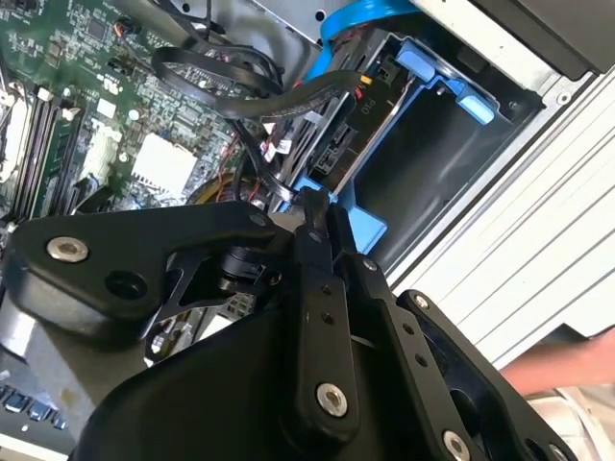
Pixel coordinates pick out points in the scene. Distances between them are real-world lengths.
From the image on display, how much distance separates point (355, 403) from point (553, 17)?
0.147m

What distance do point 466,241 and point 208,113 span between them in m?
0.266

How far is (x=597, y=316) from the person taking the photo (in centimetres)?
54.6

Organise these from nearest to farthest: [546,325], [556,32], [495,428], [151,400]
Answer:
[151,400] < [495,428] < [556,32] < [546,325]

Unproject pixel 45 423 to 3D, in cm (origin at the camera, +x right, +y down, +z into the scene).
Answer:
(-22.6, 16.9, 32.7)

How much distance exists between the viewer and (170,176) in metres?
0.333

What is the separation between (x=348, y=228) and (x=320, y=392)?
0.086 metres

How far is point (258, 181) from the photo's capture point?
11.01 inches

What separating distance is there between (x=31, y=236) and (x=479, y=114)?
0.162m

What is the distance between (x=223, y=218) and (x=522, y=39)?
0.126 m

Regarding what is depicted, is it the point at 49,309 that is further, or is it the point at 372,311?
the point at 372,311

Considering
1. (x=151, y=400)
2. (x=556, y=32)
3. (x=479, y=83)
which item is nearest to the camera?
(x=151, y=400)

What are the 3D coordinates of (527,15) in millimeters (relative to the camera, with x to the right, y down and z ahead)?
(78, -76, 134)

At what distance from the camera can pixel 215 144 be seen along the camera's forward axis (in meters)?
0.321

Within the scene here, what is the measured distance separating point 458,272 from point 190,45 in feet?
1.058

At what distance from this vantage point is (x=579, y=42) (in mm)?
136

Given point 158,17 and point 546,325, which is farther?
point 546,325

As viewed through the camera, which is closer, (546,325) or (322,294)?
(322,294)

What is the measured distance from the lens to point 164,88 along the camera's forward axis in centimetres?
30.1

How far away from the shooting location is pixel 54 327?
0.218 feet

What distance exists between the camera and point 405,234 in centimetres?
20.7

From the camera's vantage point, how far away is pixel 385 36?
15.4 cm

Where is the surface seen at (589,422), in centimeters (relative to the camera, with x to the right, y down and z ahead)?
(46.1, 31.5, 61.3)
